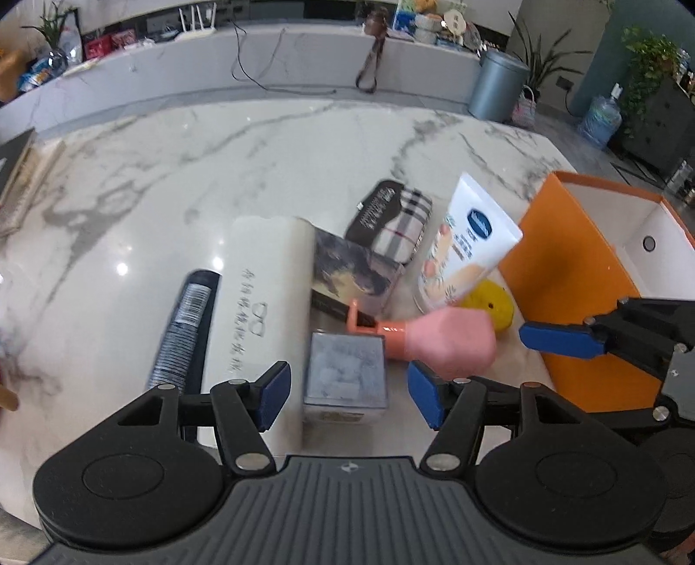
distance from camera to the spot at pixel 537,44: 51.9 inches.
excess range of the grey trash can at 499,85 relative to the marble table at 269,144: 35.7 inches.
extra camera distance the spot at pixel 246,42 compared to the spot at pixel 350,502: 43.2 inches.
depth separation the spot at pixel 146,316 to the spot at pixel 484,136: 9.7 inches.
